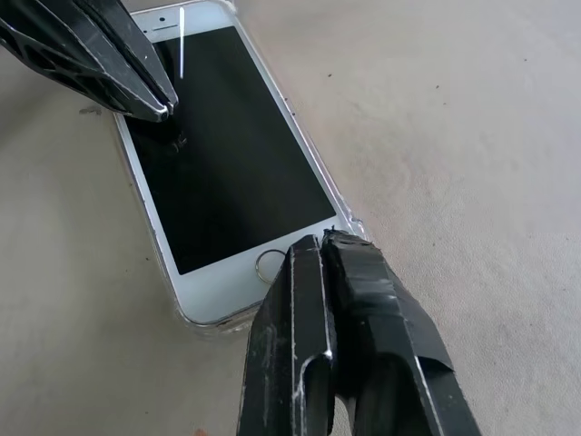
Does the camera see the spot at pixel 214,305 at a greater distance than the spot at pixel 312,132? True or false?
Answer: false
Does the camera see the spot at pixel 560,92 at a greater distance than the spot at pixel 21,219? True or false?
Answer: true
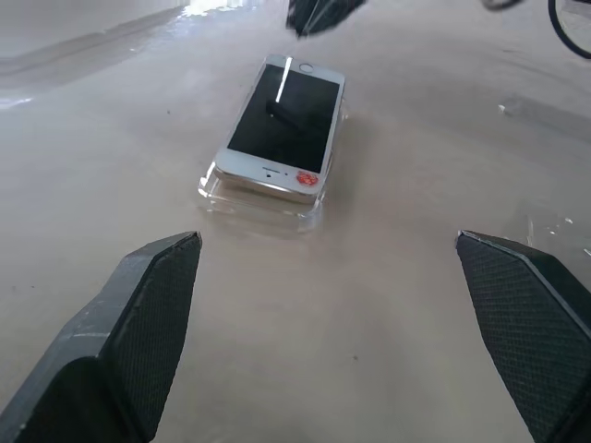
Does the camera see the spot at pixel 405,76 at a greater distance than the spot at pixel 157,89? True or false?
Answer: true
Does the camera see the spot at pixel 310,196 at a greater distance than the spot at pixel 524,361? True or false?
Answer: true
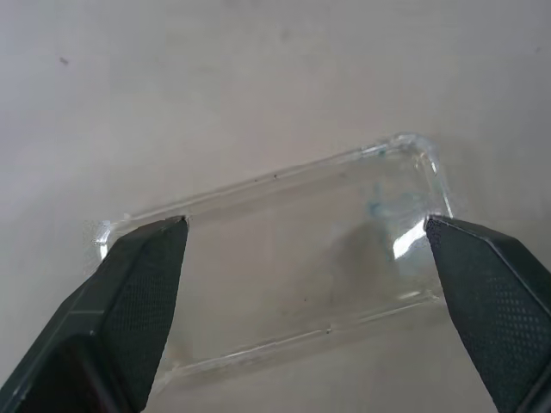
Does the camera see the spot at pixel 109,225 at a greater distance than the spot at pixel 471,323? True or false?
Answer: true
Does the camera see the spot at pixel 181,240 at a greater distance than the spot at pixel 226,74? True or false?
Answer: false
